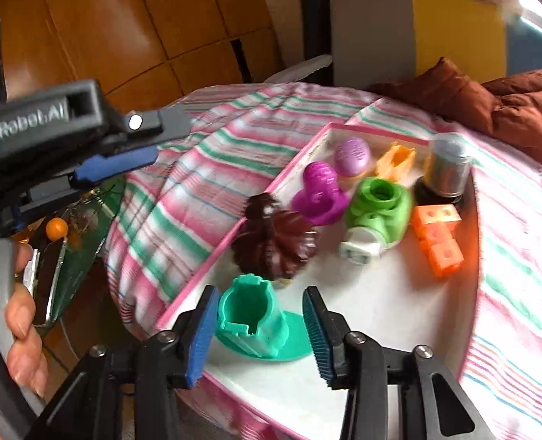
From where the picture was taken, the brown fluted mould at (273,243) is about 0.159 meters away.
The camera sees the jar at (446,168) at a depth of 0.158 meters.
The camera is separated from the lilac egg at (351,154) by 0.225 meters.
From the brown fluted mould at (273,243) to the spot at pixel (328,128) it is 0.197 meters.
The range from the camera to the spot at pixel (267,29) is 1.094 meters.
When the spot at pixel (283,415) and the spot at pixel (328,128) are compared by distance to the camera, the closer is the spot at pixel (283,415).
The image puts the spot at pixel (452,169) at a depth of 0.154 meters.
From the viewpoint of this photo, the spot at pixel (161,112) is 0.102 meters away.
